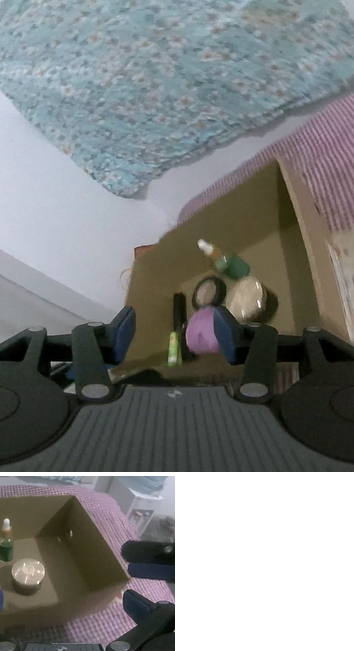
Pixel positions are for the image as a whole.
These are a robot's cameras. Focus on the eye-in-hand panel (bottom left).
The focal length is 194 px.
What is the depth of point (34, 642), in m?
0.28
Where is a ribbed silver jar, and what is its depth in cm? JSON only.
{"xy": [28, 572], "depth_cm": 32.0}
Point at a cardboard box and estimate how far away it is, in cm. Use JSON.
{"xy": [95, 555], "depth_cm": 34.1}
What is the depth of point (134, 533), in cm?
52.6
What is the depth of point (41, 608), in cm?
21.7
